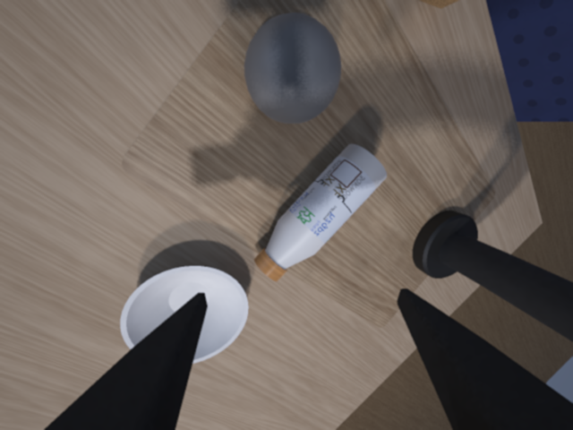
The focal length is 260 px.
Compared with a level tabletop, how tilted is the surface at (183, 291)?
0 deg
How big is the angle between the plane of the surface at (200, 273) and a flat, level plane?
44 deg
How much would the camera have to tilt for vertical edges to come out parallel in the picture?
62 deg
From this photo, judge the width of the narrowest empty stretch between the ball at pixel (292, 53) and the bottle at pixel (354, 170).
45 millimetres
